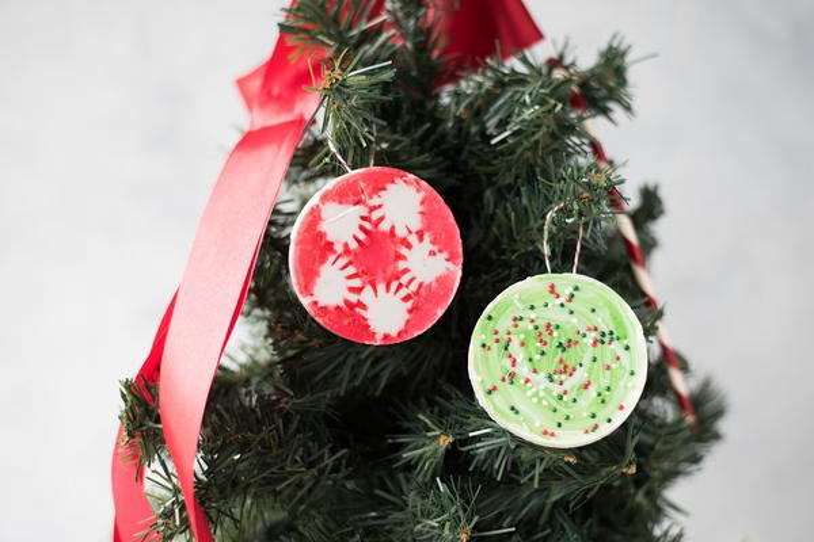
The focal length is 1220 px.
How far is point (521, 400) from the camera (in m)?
0.50
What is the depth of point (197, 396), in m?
0.49
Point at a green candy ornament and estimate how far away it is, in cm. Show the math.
Location: (558, 358)
Edge pixels: (520, 282), (598, 439)
Size in pixels = √((598 - 520)² + (439 - 282)²) = 175 px
Actual size ≈ 7.4 cm
Depth = focal length × actual size / size in pixels = 1220 × 7.4 / 175 = 51.6 cm
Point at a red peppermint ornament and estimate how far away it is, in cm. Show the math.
Location: (376, 256)
Edge pixels: (373, 343), (379, 167)
Size in pixels = √((379 - 373)² + (343 - 167)²) = 176 px
Actual size ≈ 7.3 cm
Depth = focal length × actual size / size in pixels = 1220 × 7.3 / 176 = 50.6 cm
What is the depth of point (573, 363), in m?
0.51
